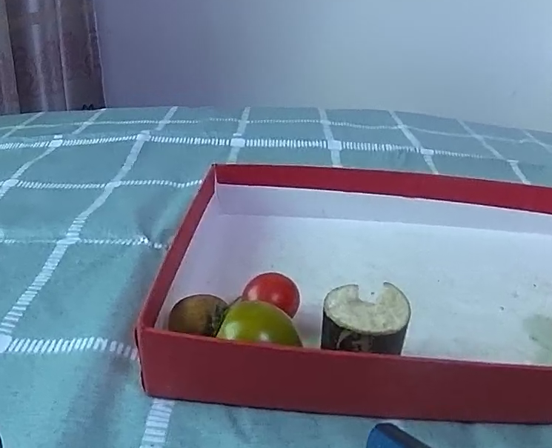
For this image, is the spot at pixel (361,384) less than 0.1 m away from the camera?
no
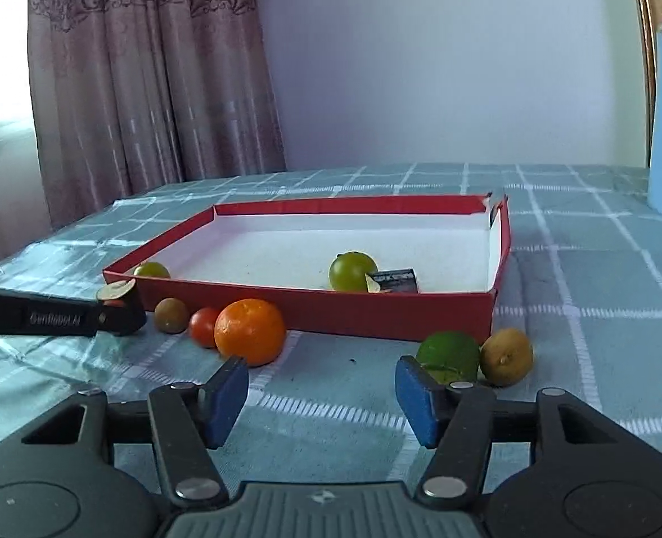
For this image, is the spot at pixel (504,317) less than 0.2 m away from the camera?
no
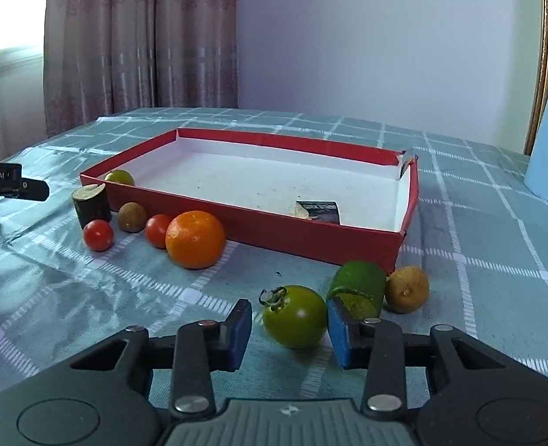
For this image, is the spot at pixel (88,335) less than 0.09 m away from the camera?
no
